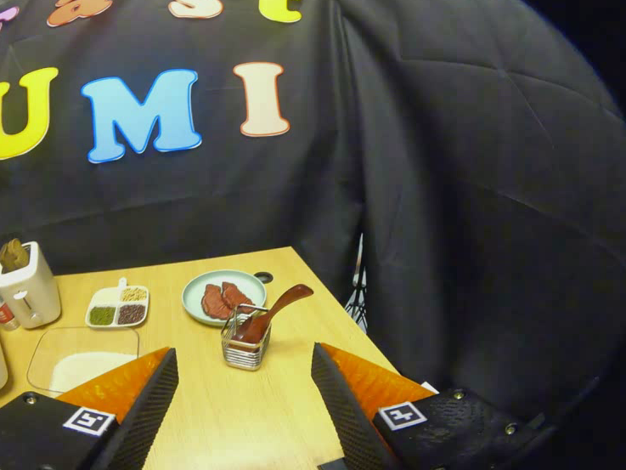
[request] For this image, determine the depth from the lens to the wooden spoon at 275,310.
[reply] 420 mm
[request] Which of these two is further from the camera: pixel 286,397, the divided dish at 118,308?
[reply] The divided dish at 118,308
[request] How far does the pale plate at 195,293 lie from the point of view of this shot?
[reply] 596 mm
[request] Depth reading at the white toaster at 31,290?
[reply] 335 mm
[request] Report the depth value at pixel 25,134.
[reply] 389 mm
